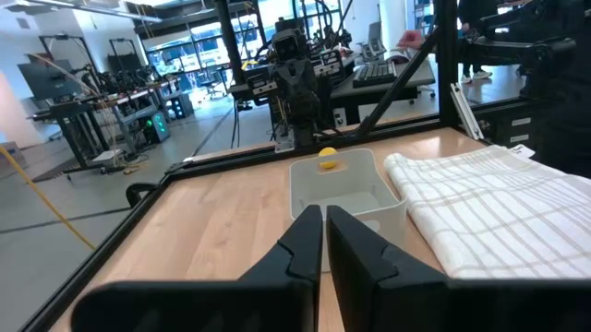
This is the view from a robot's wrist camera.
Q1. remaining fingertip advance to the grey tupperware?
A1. 37.9 cm

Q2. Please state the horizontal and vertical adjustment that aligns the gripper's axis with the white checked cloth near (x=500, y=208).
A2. right: 24.9 cm / down: 12.3 cm

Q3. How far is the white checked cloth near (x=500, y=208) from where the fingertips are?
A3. 37.1 cm

